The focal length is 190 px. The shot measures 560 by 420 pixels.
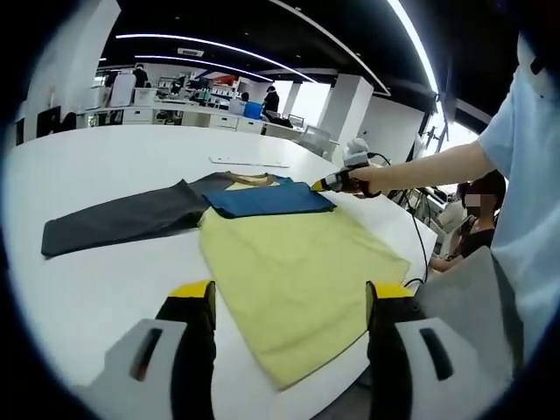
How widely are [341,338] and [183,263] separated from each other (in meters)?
0.206

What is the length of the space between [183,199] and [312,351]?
1.010 feet

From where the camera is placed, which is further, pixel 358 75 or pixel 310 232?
pixel 358 75

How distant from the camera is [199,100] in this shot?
4.366 metres

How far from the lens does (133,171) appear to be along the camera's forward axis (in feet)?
1.021

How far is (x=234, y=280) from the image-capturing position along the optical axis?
197mm

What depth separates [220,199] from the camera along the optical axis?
0.329 m

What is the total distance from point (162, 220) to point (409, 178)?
484 mm

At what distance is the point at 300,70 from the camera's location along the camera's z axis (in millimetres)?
4537

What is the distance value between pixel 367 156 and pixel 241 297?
16.78 inches

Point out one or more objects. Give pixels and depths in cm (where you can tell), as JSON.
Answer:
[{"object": "white table", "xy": [105, 289]}, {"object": "yellow shirt", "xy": [297, 262], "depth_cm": 25.9}, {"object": "long white strip", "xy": [248, 163], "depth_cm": 58.4}]

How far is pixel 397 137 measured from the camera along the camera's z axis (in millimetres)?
4106

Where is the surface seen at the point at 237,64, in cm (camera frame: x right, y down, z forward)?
(-180.5, -495.8, 490.2)

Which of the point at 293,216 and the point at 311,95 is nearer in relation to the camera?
the point at 293,216

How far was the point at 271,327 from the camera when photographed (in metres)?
0.159

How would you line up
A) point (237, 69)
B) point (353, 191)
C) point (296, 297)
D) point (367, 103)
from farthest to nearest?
point (237, 69)
point (367, 103)
point (353, 191)
point (296, 297)

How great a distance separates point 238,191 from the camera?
0.381m

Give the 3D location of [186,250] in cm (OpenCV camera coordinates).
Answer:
(-13.3, 5.9, 20.9)
